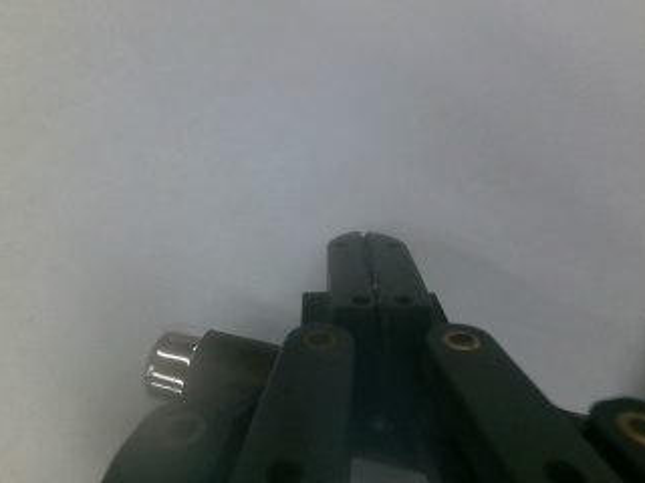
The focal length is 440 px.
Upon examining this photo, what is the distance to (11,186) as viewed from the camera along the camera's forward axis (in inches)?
5.22

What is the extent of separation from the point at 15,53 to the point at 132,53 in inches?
1.65

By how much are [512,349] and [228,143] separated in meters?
0.095

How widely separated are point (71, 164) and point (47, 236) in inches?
0.91

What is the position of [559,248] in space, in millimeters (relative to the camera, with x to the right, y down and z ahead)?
(61, 2, 112)

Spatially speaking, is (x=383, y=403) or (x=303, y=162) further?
(x=303, y=162)

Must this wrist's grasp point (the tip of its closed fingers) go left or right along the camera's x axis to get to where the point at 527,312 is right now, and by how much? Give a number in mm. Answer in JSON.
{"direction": "right", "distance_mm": 42}

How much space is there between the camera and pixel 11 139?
0.450 ft

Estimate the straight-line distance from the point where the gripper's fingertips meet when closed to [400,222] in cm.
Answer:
1.7

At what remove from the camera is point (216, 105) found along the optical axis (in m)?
0.133

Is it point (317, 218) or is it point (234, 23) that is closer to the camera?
point (317, 218)

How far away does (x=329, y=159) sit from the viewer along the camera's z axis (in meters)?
0.125

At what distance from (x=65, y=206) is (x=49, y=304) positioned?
0.029 metres

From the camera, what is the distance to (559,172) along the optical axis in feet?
0.385

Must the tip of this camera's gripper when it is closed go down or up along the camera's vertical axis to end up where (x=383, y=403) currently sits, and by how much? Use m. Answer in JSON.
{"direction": "down", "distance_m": 0.021}

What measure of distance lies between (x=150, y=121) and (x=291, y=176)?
49mm

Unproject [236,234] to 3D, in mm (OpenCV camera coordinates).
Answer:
(-24, -2, 121)

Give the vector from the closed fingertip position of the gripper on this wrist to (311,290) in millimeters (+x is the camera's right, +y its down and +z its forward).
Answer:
(-12, 7, 3)

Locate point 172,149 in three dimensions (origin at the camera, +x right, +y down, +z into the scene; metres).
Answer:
(-0.045, -0.027, 0.131)

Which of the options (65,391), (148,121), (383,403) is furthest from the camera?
(148,121)

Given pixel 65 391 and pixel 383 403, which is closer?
pixel 383 403

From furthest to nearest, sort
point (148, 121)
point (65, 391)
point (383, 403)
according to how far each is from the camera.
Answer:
point (148, 121), point (65, 391), point (383, 403)

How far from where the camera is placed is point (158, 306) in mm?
118

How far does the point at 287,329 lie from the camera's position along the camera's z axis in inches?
4.43

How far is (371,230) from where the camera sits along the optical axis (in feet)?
0.386

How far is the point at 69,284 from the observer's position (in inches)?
4.80

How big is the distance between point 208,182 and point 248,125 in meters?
0.021
